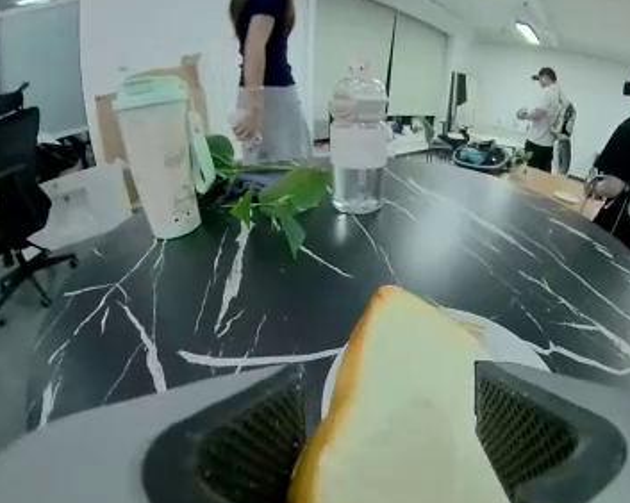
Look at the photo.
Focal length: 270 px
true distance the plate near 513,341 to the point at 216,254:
30.8 centimetres
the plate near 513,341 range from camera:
15.9 centimetres
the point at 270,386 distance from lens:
9.6 centimetres
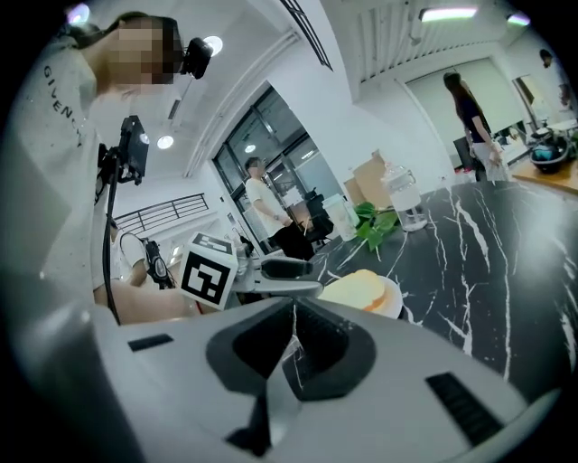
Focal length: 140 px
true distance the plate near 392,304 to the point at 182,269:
29.2 centimetres
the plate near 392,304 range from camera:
16.8 centimetres
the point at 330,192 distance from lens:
336.6 centimetres
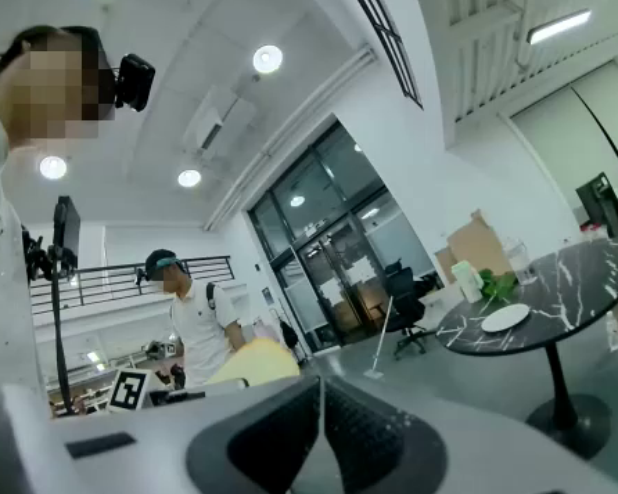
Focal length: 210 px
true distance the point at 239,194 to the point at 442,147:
479.3 centimetres
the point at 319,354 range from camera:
463.6 centimetres
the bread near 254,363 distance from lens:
24.1 centimetres
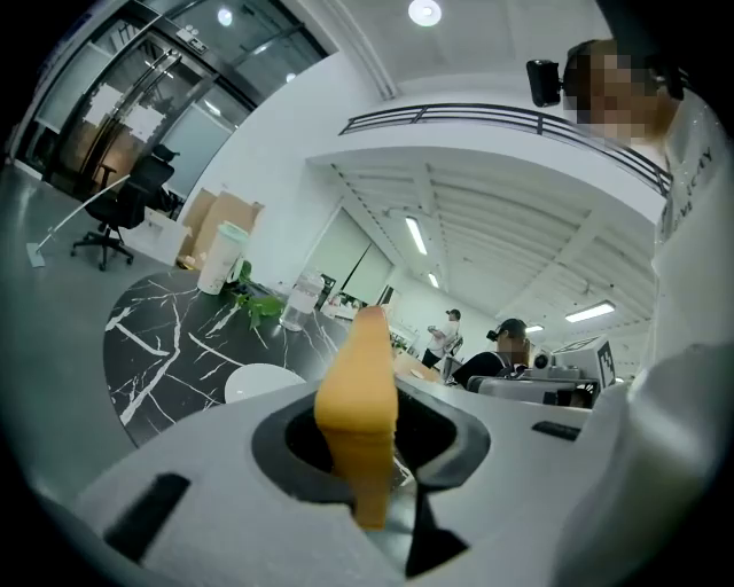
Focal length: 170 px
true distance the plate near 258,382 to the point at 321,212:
369.6 centimetres
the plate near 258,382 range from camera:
22.9 centimetres
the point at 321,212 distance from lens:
336.6 centimetres
